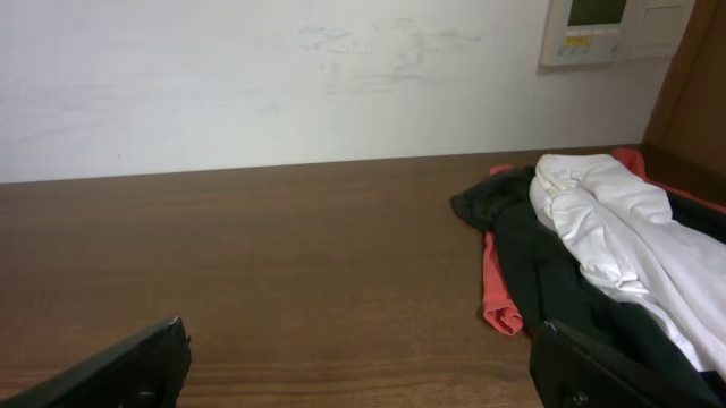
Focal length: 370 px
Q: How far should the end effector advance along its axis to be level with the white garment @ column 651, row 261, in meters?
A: 0.195 m
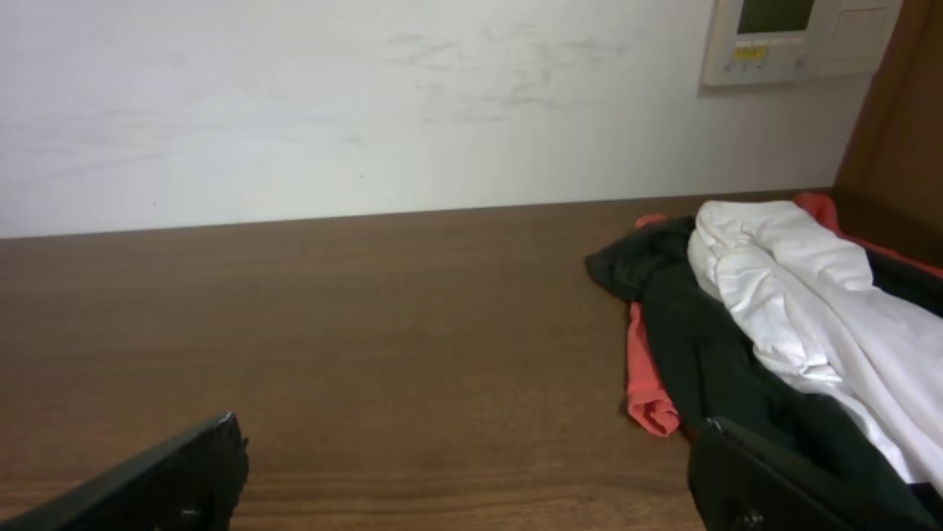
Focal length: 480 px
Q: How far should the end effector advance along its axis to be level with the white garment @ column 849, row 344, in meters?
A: 0.192 m
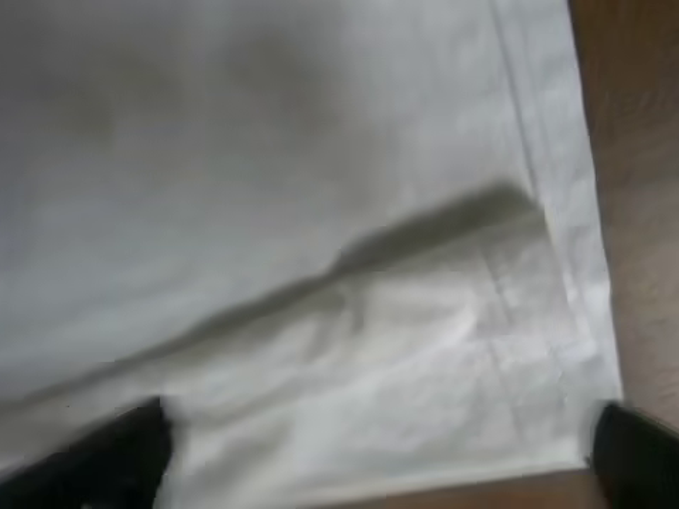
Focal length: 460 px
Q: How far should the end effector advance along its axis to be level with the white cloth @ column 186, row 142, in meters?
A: 0.095 m
